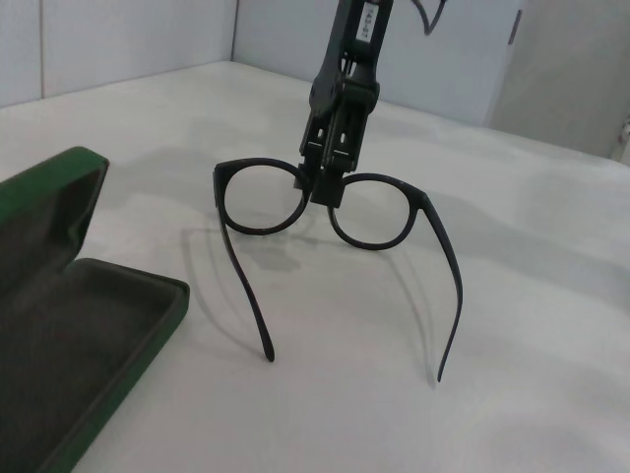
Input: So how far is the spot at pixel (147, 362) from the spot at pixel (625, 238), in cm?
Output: Around 44.4cm.
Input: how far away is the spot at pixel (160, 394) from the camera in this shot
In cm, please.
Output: Somewhere near 26.5cm.
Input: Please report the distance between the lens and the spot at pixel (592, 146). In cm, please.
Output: It's roughly 168.4cm from the lens.
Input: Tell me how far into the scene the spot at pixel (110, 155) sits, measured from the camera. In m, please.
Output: 0.491m from the camera.
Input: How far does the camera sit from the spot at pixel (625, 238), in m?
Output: It's roughly 0.535m from the lens.
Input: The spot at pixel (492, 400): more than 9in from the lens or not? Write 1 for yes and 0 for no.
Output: 1
